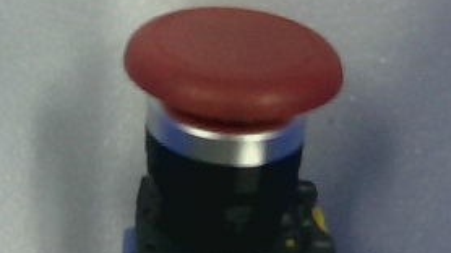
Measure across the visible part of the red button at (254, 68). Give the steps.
True size ~ 3.8 cm
Edges: (127, 68), (341, 68)
Size in the image = 341 - 127 = 214 px
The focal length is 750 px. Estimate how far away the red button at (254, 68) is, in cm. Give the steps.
Distance = focal length * true size / size in the image = 750 * 3.8 / 214 = 13.3 cm
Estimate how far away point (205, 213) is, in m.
0.133
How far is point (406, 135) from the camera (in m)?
0.162
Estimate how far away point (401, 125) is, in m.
0.161
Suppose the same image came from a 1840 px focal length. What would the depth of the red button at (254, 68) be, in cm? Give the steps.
Distance = focal length * true size / size in the image = 1840 * 3.8 / 214 = 32.7 cm
